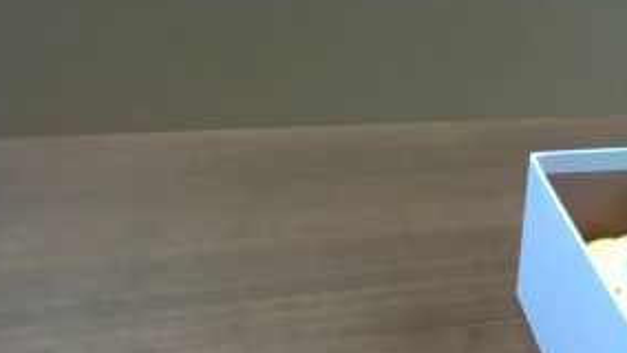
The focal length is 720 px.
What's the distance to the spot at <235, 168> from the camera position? I'd say 571 millimetres.
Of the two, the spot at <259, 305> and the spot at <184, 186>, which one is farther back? The spot at <184, 186> is the farther one.
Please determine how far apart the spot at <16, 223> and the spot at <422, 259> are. About 276 millimetres apart.
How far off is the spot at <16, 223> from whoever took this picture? Looks like 519 millimetres.
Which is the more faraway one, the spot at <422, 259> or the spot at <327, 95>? the spot at <327, 95>
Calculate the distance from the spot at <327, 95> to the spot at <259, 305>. Best guess: 261 millimetres.
